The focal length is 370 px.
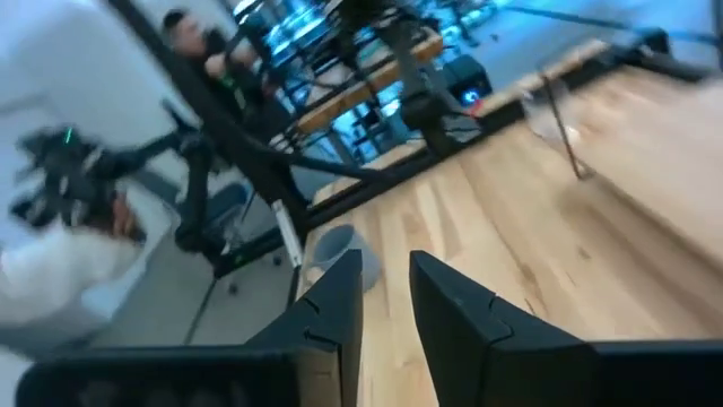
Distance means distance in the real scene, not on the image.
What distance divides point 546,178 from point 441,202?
178mm

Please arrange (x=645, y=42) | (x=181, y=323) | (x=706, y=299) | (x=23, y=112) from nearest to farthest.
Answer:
(x=706, y=299)
(x=645, y=42)
(x=181, y=323)
(x=23, y=112)

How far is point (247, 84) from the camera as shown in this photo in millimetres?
2012

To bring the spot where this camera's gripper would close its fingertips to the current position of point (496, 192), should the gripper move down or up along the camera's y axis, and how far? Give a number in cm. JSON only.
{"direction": "up", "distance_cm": 3.6}

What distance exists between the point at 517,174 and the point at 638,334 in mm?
319

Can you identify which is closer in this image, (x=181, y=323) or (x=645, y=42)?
(x=645, y=42)

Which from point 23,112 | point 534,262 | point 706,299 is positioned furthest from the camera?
point 23,112

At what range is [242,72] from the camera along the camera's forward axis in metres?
1.99

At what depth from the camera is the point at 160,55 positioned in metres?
0.67

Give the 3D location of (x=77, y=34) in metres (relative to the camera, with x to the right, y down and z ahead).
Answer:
(-2.414, -1.434, 3.103)

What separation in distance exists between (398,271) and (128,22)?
2.087 feet

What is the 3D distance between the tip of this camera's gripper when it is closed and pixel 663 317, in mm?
366

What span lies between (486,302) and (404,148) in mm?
846

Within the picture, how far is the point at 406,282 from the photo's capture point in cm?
56.0

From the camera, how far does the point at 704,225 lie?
0.34m

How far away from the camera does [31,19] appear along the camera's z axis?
9.843 ft

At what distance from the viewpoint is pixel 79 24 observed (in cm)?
308.4

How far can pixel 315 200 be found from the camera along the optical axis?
954mm

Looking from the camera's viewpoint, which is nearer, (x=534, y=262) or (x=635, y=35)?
(x=534, y=262)

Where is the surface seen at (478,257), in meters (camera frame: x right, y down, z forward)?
(0.166, 0.076, 0.520)

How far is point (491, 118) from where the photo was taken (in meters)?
0.76

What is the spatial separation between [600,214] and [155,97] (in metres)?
3.81

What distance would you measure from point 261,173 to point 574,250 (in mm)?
585

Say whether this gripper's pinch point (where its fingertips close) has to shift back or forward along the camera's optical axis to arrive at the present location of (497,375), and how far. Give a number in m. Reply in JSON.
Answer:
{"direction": "back", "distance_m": 0.049}

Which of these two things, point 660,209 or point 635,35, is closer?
point 660,209

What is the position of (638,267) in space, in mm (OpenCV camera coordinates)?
(294, 68, 386)

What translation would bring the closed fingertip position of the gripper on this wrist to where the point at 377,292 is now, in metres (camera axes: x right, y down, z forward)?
(0.016, 0.121, 0.470)
